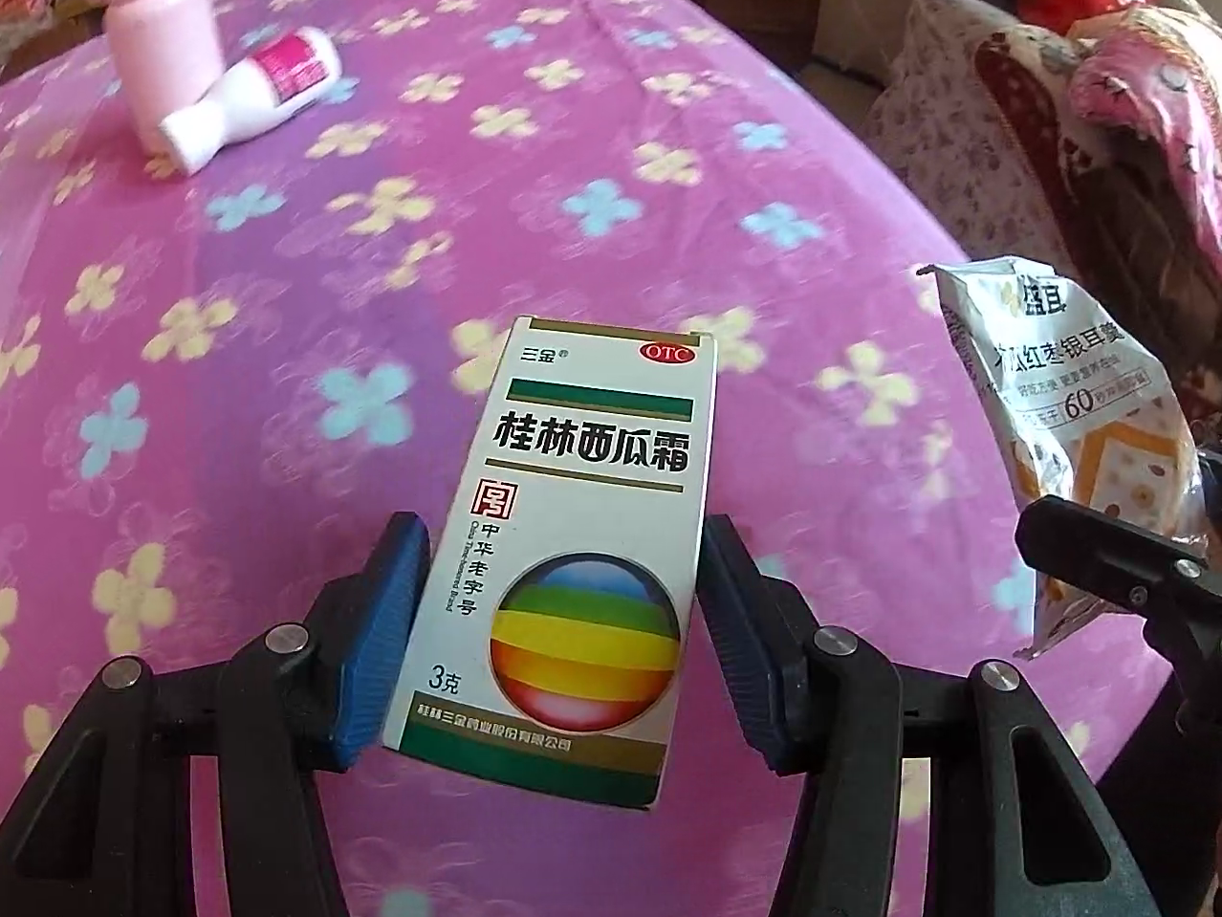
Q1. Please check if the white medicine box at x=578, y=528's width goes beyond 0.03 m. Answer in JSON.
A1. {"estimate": true}

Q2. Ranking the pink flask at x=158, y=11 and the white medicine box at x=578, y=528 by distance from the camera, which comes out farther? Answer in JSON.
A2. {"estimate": "pink flask"}

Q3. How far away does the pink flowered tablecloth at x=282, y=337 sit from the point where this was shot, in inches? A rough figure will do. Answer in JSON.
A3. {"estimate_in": 9}

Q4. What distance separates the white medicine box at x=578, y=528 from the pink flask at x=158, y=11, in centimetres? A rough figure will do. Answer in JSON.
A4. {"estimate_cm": 34}

